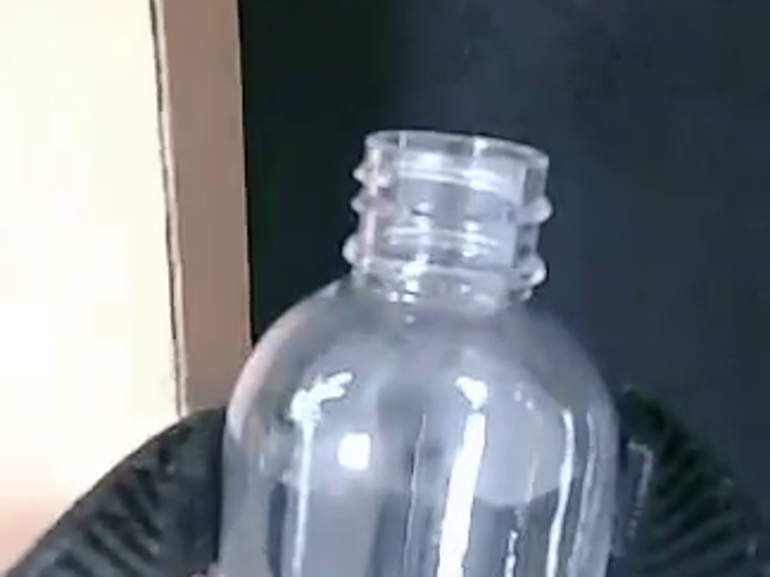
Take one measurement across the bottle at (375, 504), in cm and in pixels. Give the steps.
True size ≈ 4.3 cm
Endpoints: (223, 495), (612, 520)
Size in the image = √((612 − 223)² + (520 − 495)²) = 390 px
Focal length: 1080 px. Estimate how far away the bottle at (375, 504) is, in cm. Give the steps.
Distance from the camera = focal length × true size / size in the image = 1080 × 4.3 / 390 = 11.9 cm
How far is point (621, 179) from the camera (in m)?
0.18
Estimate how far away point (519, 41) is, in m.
0.18
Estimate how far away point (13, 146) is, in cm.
19.5
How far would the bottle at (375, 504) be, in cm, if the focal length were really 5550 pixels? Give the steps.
Distance from the camera = focal length × true size / size in the image = 5550 × 4.3 / 390 = 61.2 cm
